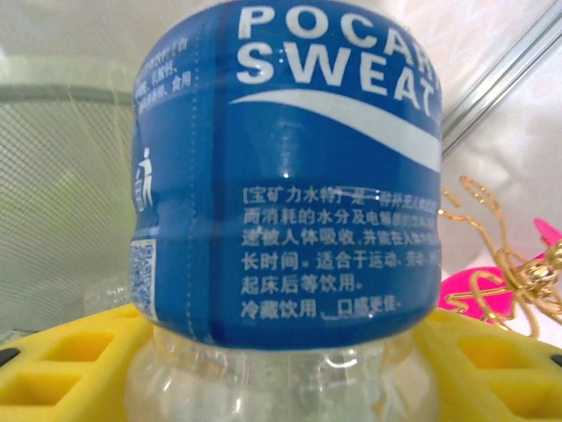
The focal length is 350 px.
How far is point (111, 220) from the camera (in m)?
0.255
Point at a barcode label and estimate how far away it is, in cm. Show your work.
Position in the image: (143, 250)
Opposite edges: (142, 240), (143, 313)
Size in the image = √((143 − 142)² + (313 − 240)²) = 73 px
Actual size ≈ 1.4 cm
Depth = focal length × actual size ÷ size in the image = 350 × 1.4 ÷ 73 = 6.7 cm
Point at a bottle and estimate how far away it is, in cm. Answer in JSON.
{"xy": [285, 246], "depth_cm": 5.7}
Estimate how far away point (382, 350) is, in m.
0.061
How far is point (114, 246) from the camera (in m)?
0.275
